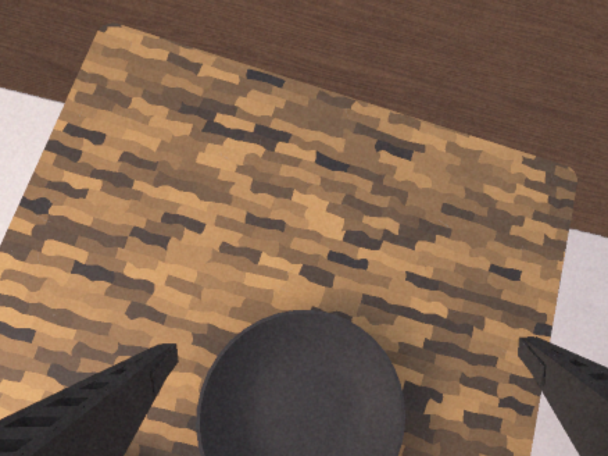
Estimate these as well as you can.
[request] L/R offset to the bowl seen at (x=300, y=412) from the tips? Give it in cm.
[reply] left 4.0 cm
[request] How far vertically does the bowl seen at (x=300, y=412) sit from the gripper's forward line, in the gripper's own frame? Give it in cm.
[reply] down 18.1 cm
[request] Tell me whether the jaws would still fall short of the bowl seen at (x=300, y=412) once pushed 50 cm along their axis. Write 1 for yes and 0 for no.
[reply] 0
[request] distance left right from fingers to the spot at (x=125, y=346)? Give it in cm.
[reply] left 19.4 cm
